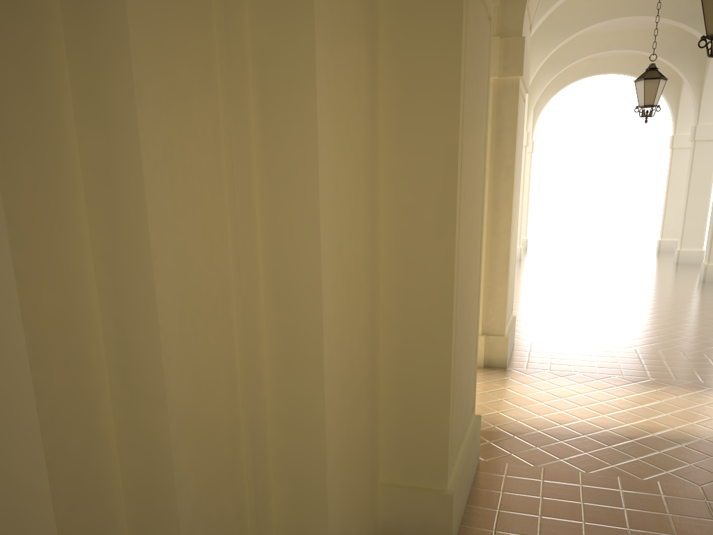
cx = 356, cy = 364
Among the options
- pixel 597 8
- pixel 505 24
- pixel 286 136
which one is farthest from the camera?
pixel 597 8

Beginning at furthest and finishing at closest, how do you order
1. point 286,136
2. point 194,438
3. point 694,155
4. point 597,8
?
point 694,155, point 597,8, point 286,136, point 194,438

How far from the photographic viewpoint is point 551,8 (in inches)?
452

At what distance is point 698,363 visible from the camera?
8250 millimetres

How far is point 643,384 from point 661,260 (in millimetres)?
14379

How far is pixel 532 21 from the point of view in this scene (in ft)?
26.3

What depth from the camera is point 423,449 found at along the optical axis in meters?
3.95

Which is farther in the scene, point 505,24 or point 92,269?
point 505,24

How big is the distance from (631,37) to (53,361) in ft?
66.3

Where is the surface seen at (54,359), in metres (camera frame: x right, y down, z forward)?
(-1.03, -0.02, 2.08)

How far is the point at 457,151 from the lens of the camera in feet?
11.2

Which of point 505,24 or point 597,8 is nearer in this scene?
point 505,24

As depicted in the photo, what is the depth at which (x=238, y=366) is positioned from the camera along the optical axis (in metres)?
2.80

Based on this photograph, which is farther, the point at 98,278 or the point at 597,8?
the point at 597,8

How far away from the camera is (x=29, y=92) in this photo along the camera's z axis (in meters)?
1.91

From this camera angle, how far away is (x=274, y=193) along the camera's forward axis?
2.74 m

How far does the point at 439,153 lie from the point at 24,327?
7.81 ft

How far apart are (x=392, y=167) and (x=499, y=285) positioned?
4.70m

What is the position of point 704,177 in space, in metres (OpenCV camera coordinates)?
(10.22, -5.51, 17.91)

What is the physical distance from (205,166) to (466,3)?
186cm

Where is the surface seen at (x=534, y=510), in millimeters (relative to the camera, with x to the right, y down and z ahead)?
(1327, 1084, 4547)

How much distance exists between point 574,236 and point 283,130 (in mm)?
29468

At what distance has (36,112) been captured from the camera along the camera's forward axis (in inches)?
76.3
